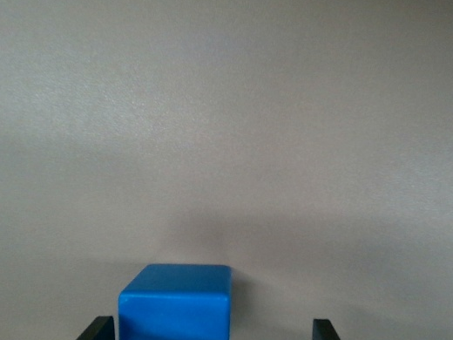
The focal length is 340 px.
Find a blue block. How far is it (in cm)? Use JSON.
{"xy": [176, 305], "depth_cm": 14.6}
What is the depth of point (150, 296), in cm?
14.6
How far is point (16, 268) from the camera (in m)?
0.19
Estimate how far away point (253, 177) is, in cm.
18.7
